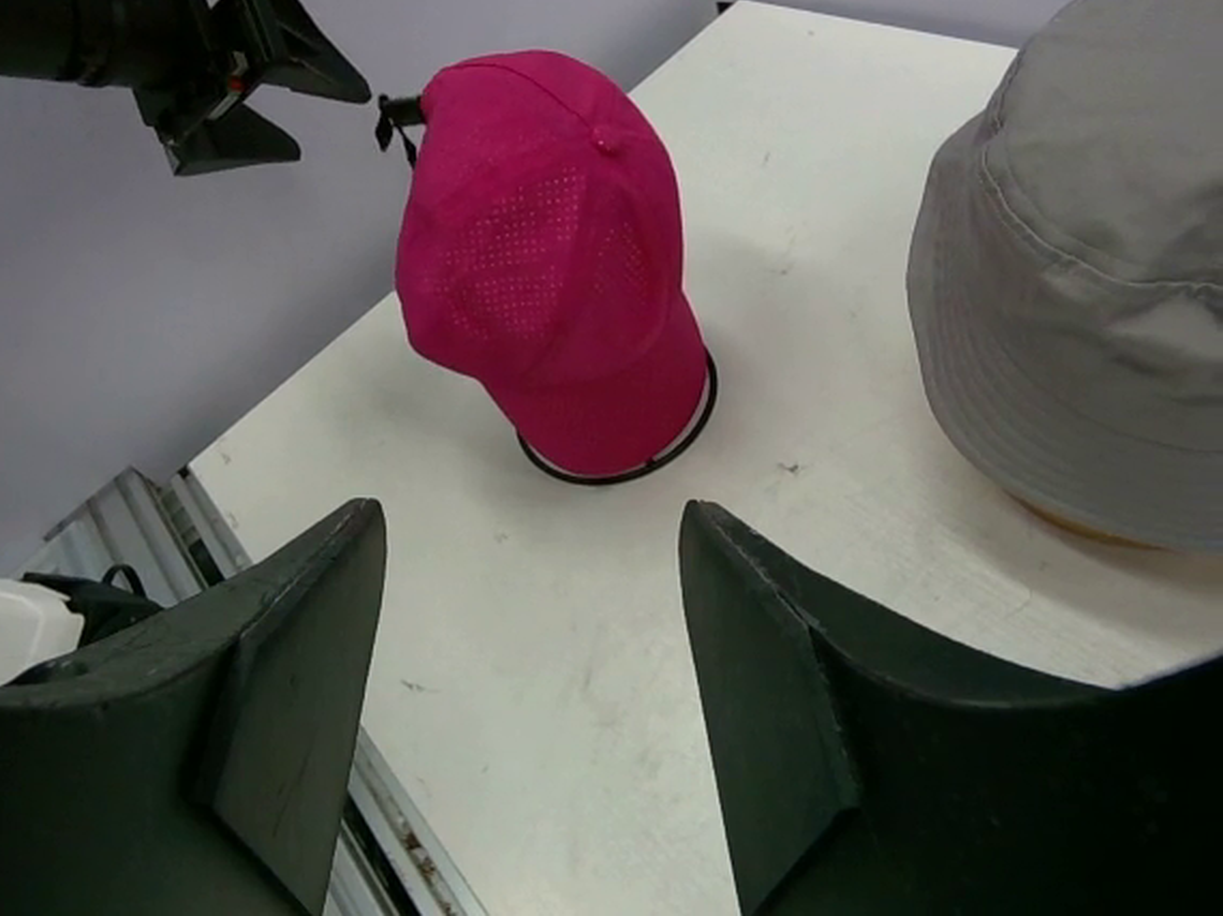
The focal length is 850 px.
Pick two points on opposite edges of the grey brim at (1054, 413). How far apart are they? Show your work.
Physical size ~ 17.7 cm
Edge pixels: (910, 257), (1181, 550)
Size in pixels = sqrt((1181 - 910)**2 + (550 - 257)**2) = 399 px
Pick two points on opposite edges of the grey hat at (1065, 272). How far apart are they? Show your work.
Physical size ~ 20.7 cm
Edge pixels: (1065, 9), (1065, 518)
Size in pixels = 518 - 9 = 509 px
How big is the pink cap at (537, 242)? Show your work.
Physical size ~ 25.3 cm
Edge pixels: (505, 55), (578, 474)
Size in pixels = sqrt((578 - 505)**2 + (474 - 55)**2) = 425 px
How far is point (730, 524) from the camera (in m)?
0.12
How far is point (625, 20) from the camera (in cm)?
83.8
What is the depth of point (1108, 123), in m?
0.29
